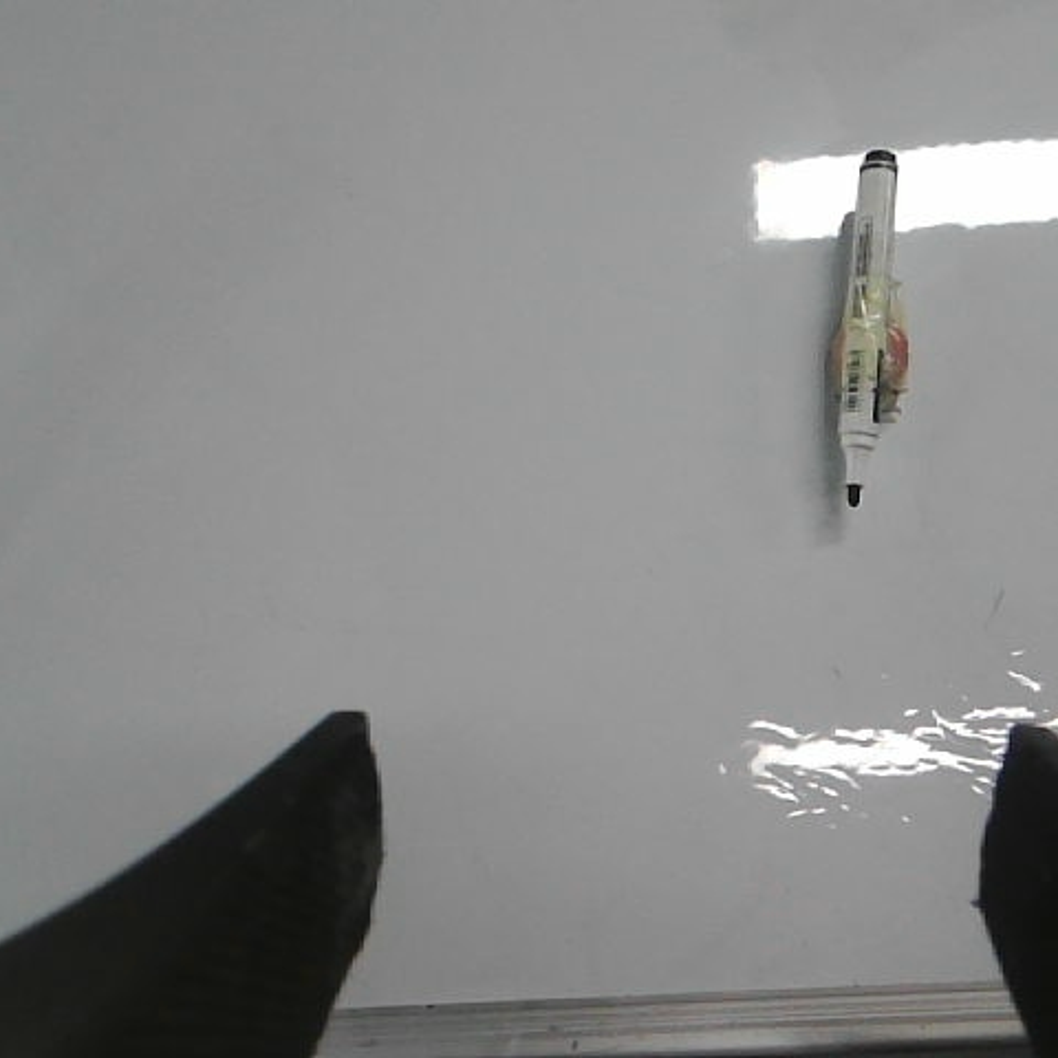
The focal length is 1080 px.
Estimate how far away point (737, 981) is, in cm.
37.0
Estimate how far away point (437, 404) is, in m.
0.419
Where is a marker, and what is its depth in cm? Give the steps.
Pixel: (871, 342)
Edge pixels: (870, 153), (870, 455)
Apparent span = 455 − 153 = 302 px
True span ≈ 11.6 cm
Depth = focal length × true span ÷ apparent span = 1080 × 11.6 ÷ 302 = 41.5 cm
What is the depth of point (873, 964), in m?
0.373
